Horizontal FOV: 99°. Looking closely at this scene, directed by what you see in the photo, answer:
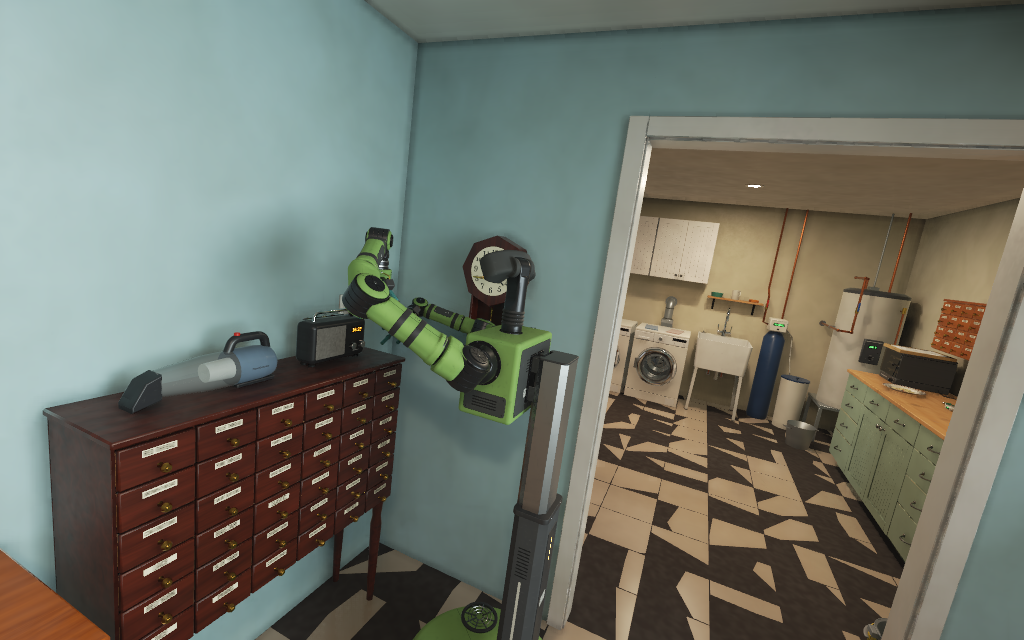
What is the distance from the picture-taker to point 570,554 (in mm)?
1854

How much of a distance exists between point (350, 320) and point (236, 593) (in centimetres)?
88.3

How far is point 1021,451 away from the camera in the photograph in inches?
49.81

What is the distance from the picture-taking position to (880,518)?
9.598ft

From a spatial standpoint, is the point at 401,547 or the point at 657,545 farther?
the point at 657,545

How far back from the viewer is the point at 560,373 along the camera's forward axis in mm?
1177

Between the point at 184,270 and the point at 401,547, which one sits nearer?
the point at 184,270

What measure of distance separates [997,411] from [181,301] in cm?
234.5

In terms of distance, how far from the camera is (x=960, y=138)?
4.059 ft

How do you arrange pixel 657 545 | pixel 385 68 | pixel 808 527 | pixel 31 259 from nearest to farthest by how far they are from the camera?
pixel 31 259 < pixel 385 68 < pixel 657 545 < pixel 808 527

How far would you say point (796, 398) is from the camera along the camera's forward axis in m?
4.789

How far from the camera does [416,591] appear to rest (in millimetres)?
2021

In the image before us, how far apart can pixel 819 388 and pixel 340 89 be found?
528.6cm

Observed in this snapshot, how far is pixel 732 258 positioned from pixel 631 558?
401.3cm

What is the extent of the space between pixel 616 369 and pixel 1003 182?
347.4 cm

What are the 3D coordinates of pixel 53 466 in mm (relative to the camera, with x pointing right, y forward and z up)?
(-1069, 1024, -341)

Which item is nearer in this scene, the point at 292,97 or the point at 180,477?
the point at 180,477

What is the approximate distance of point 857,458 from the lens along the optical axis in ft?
11.421

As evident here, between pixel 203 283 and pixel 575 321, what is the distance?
4.103 ft

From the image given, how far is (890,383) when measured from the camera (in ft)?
11.785

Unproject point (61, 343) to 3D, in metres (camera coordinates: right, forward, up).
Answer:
(-1.037, 1.011, -0.054)

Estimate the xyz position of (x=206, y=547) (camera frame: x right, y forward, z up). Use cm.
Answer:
(-79.0, 113.5, -58.8)

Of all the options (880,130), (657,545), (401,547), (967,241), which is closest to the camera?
(880,130)
